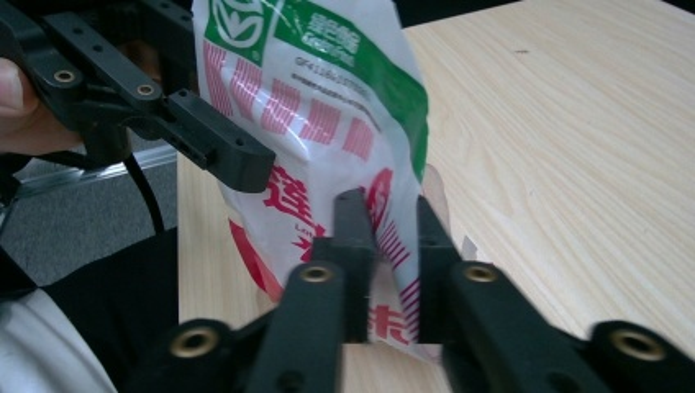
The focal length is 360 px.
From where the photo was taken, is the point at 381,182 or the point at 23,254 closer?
the point at 381,182

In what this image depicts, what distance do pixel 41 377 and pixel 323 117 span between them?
291mm

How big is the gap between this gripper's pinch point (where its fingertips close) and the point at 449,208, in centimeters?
16.6

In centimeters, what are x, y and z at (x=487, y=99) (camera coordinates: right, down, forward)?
(13.7, -9.5, 34.6)

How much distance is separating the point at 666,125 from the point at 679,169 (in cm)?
5.5

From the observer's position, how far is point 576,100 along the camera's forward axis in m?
0.334

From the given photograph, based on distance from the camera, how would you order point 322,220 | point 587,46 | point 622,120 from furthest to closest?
point 587,46, point 622,120, point 322,220

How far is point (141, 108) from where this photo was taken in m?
0.120

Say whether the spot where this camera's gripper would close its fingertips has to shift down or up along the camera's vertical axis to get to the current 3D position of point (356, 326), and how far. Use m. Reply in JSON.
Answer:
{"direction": "down", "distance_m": 0.022}

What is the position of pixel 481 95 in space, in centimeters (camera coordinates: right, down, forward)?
(13.2, -9.9, 34.9)

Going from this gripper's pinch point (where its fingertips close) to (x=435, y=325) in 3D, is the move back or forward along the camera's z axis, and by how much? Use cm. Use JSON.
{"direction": "back", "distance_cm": 3.4}

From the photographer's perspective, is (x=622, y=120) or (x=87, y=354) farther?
(x=622, y=120)

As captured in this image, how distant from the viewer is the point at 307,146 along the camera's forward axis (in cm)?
9.5

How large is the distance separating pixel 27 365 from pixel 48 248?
1026 mm

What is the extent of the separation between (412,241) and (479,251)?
17.7 centimetres

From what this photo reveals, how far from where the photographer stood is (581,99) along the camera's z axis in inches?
13.17

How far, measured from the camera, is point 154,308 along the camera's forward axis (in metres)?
0.306

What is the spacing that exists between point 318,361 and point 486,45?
1.447ft

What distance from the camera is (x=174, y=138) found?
0.423ft

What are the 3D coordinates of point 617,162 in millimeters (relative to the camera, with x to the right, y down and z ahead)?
(214, -26, 281)

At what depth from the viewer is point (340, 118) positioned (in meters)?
0.092

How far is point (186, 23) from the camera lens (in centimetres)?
14.8

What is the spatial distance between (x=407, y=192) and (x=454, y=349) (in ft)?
0.119

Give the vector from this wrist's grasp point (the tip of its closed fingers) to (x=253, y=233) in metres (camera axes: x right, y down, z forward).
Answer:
(-0.047, 0.009, 0.034)

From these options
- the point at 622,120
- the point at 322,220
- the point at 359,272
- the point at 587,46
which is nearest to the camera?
the point at 359,272

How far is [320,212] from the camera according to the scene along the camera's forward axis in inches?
4.40

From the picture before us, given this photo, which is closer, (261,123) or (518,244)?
(261,123)
